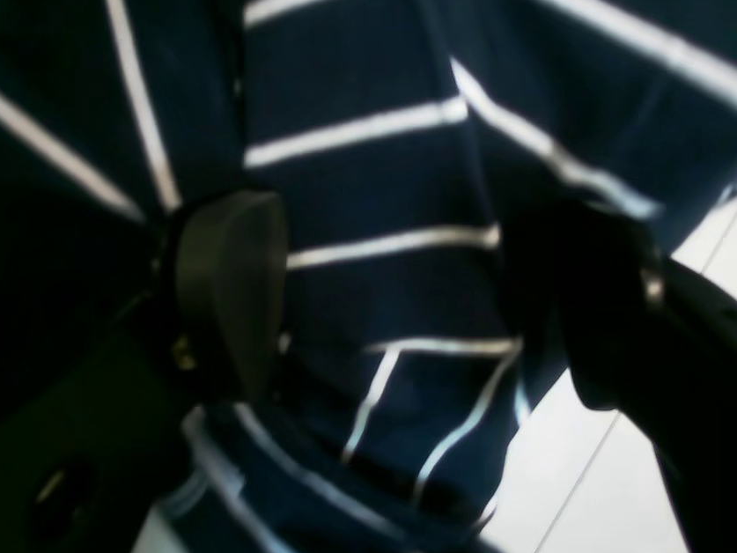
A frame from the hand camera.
> What's the length of the vector from the surface at (600, 463) to the surface at (652, 523)? In cm, please. Round it. Answer in JSON.
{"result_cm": 4}
> Could you estimate how far the surface at (600, 463) is from the camera? In cm, please. Round it. Answer in JSON.
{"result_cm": 19}
> how far away is the surface at (642, 479) from the camera in this shot
In cm, please. Round it. Answer in JSON.
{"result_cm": 20}
> Checking: how far is the surface at (626, 508) from my camera right now? In cm, please. Round it. Answer in JSON.
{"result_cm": 20}
> What distance separates the surface at (652, 523) from the camera? In cm, please. Round it. Answer in JSON.
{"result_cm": 20}
